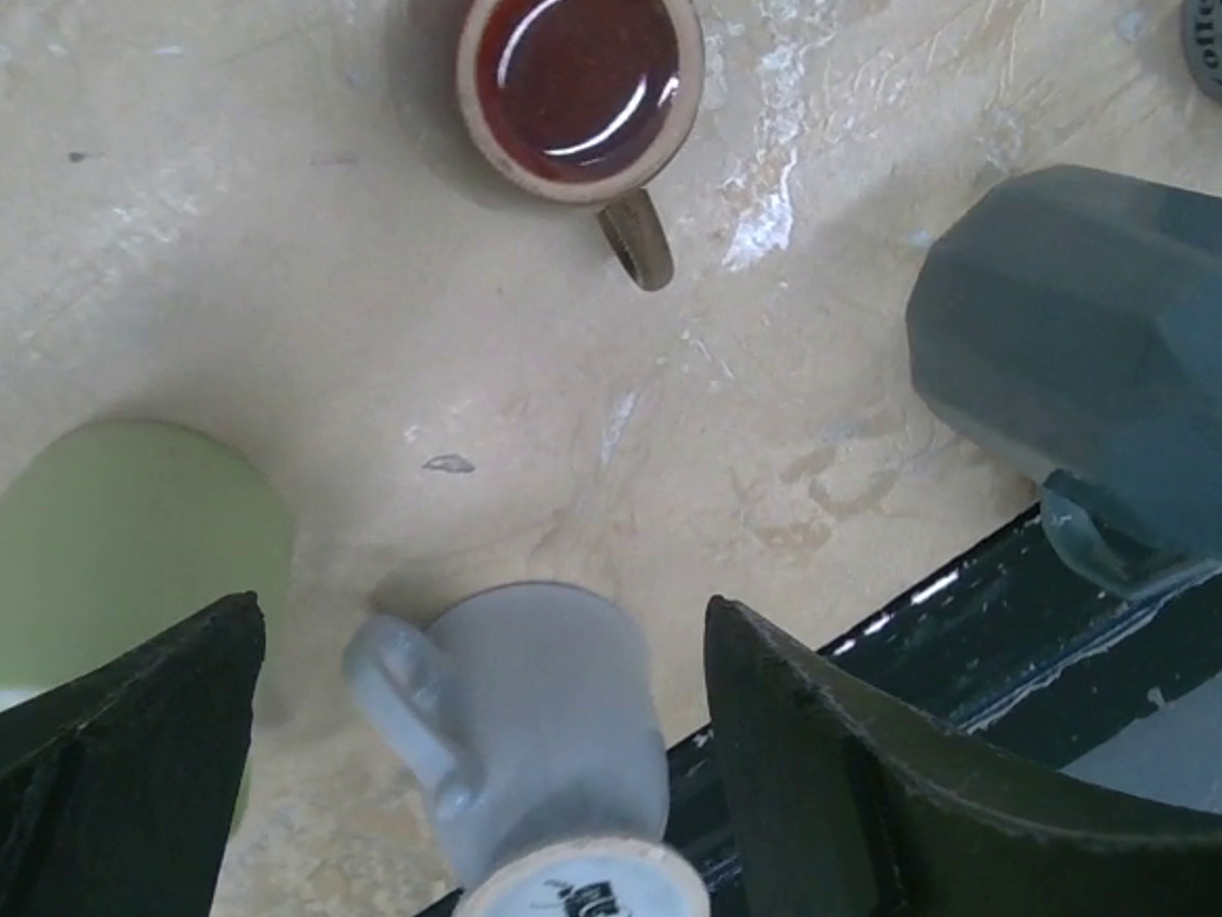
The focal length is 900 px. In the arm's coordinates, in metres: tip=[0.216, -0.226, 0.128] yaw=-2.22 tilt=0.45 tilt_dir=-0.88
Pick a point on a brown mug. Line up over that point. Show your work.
Brown mug: at (580, 28)
Spot straight below the gripper: (453, 385)
Gap right in the image: about 0.018 m
Gap up in the image: about 0.088 m
Image right, in the arm's axes = (cos(yaw), sin(yaw)) = (cos(-2.22), sin(-2.22)) = (-0.605, -0.797)
Image up, in the arm's axes = (-sin(yaw), cos(yaw)) = (0.797, -0.605)
Move = gap right * image right + gap up * image up = 0.018 * (-0.605, -0.797) + 0.088 * (0.797, -0.605) = (0.059, -0.068) m
Goal = tip + move = (0.216, -0.226) + (0.059, -0.068) = (0.275, -0.294) m
Length of the move = sqrt(0.059^2 + (-0.068)^2) = 0.090 m
Lined up to begin with (within 0.02 m)? 0.090 >= 0.02, so no
